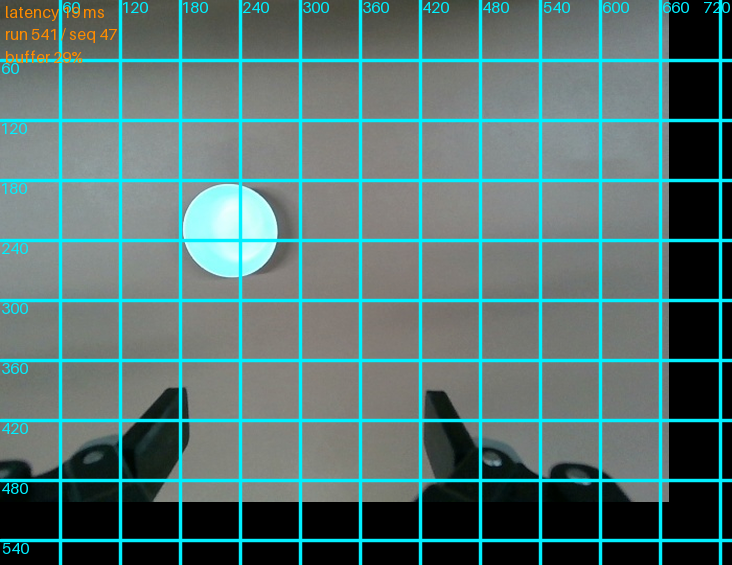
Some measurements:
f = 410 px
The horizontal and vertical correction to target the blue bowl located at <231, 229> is 0.129 m to the left and 0.046 m up.
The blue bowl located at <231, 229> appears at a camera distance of 0.552 m.
